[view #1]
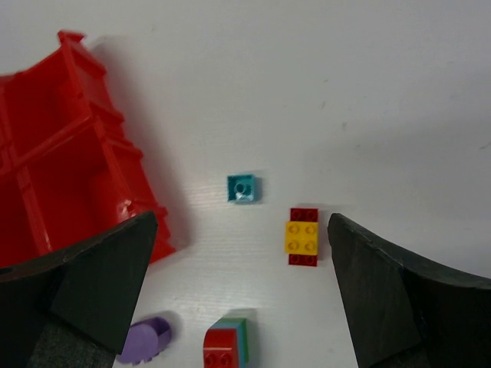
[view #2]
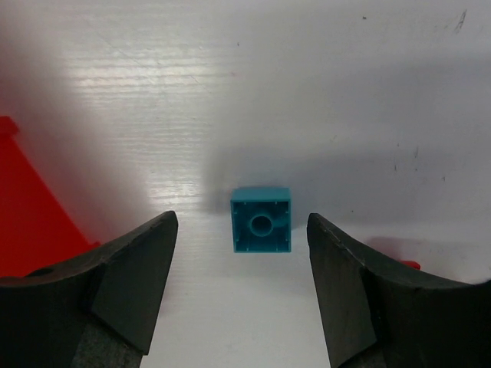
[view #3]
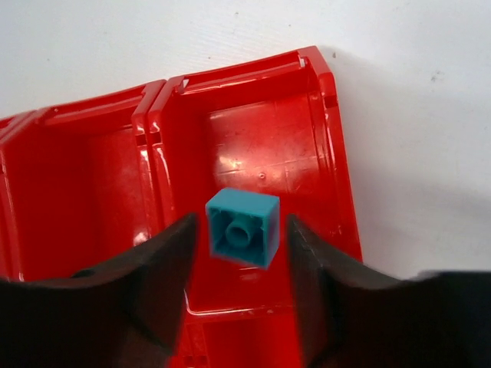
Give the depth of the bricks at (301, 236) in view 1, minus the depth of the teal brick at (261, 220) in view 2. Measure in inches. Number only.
5.8
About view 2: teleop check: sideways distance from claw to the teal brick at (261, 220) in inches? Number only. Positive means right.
0.4
